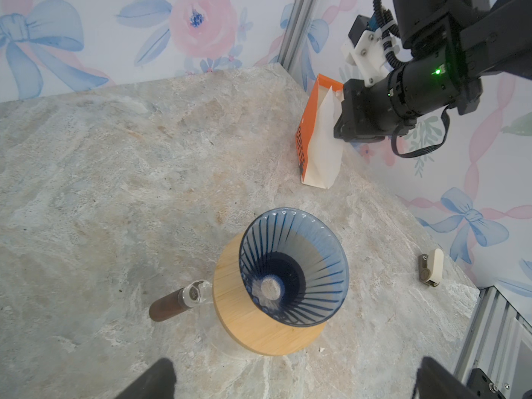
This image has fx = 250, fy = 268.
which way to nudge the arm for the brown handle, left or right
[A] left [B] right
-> [A]
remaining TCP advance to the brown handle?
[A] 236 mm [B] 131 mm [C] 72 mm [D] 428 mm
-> [B]
